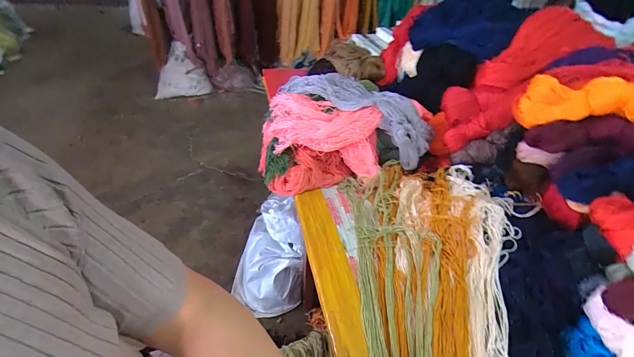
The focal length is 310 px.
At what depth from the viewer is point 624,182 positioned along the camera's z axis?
42.2cm

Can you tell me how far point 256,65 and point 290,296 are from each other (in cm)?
194.3

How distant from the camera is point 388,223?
0.62 metres

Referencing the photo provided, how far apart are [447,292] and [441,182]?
0.785 ft

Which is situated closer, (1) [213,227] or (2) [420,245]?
(2) [420,245]

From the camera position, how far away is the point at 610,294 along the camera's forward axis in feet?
1.26

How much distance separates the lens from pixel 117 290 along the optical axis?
0.25 m

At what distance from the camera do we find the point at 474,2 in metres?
0.83

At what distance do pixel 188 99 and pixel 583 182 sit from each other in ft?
7.61

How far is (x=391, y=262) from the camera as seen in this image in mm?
547

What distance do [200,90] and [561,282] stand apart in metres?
2.30

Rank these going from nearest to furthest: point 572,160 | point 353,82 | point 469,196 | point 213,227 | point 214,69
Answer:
point 572,160 → point 469,196 → point 353,82 → point 213,227 → point 214,69

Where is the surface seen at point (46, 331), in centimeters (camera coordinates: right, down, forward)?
(-15.7, 8.9, 18.2)

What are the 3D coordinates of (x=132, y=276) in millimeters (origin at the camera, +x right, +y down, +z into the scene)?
(-153, 81, 259)

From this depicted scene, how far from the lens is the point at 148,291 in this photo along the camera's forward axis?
0.899 feet

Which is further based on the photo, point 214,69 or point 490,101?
point 214,69

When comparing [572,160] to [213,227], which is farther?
[213,227]

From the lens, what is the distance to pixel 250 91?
95.01 inches

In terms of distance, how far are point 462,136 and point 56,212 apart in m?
0.69

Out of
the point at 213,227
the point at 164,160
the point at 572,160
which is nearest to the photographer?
the point at 572,160

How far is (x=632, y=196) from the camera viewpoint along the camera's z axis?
410mm

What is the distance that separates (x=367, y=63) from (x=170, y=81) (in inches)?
72.84

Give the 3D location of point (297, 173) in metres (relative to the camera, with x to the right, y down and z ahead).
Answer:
(-0.042, -0.011, 0.671)
